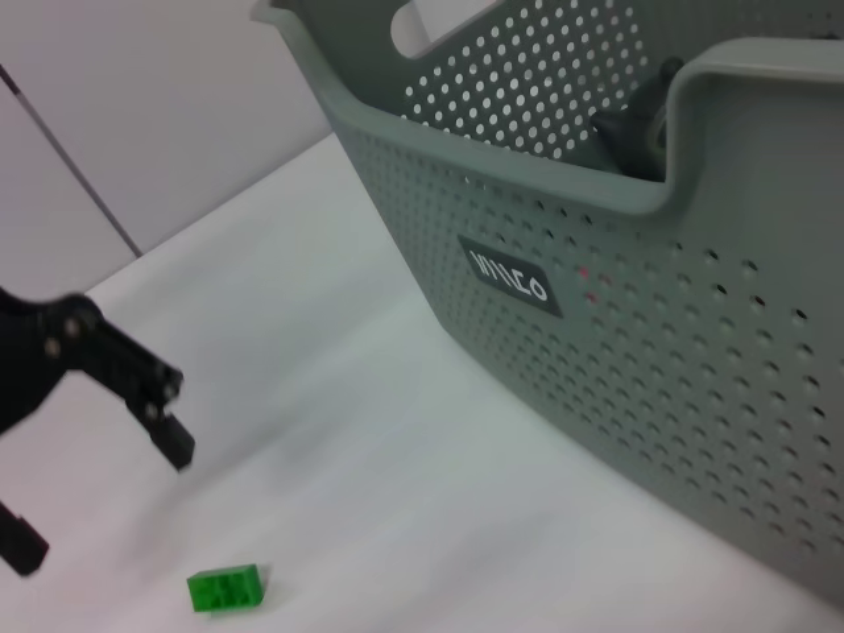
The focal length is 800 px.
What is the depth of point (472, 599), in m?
0.311
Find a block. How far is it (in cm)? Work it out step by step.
Location: (226, 588)
Endpoints: (189, 595), (266, 584)
Size in the image = sqrt((266 - 189)^2 + (595 - 584)^2) = 78 px
Real size: about 3.4 cm
Depth = focal length * real size / size in the image = 800 * 3.4 / 78 = 34.9 cm
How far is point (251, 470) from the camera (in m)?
0.429
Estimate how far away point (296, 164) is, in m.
0.753
